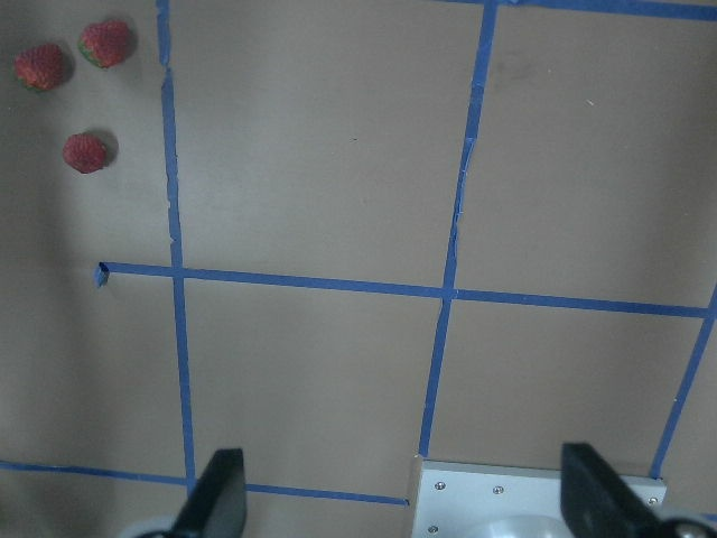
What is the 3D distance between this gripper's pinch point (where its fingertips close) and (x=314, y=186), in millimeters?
305

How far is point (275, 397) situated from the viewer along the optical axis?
0.51 metres

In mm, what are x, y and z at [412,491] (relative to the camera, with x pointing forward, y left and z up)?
(543, -55, -230)

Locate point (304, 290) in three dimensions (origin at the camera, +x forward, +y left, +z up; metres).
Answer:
(0.469, 0.050, -0.018)

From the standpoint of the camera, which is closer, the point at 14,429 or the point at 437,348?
the point at 437,348

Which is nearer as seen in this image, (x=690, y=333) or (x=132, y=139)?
(x=132, y=139)

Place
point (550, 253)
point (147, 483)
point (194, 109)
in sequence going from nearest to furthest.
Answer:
point (194, 109) < point (550, 253) < point (147, 483)

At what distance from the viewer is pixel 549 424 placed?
511 mm

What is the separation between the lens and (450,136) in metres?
0.41

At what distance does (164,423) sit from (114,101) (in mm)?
312

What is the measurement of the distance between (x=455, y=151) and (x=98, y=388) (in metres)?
0.41

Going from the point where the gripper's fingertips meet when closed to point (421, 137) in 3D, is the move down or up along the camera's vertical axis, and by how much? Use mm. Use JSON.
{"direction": "up", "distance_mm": 164}

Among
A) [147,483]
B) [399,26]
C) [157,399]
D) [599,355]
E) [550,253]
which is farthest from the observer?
[147,483]

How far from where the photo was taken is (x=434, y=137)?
41.5 centimetres

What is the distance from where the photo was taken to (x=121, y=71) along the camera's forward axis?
40.5 cm

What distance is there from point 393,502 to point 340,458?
80mm

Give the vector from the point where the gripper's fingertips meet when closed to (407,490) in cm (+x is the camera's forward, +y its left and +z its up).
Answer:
(38.9, -3.7, -17.4)

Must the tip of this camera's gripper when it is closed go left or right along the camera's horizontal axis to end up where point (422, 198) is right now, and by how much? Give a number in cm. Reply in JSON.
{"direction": "right", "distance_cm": 4.0}

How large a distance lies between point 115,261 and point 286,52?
23.7 centimetres

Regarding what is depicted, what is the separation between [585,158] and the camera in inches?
16.39

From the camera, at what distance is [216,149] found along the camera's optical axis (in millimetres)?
425

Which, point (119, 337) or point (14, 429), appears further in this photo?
point (14, 429)

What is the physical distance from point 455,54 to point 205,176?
0.727 feet

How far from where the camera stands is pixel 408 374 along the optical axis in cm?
49.7

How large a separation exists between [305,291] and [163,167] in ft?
0.52

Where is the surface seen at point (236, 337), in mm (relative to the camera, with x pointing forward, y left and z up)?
(489, 116, -63)

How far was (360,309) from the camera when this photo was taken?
0.47m
